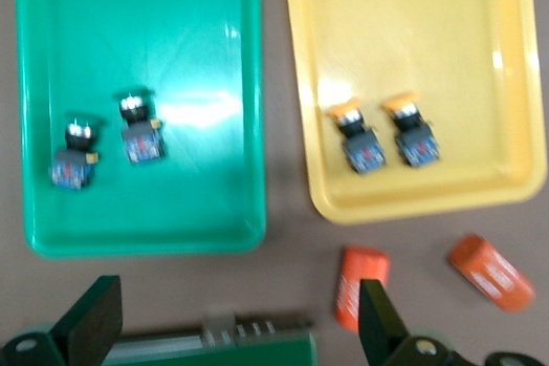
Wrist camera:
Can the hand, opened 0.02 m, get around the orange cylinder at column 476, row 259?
No
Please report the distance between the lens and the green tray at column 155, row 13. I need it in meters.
0.444 m
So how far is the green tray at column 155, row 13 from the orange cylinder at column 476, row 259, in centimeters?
44.0 cm
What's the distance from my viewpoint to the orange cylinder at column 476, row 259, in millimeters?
435 mm
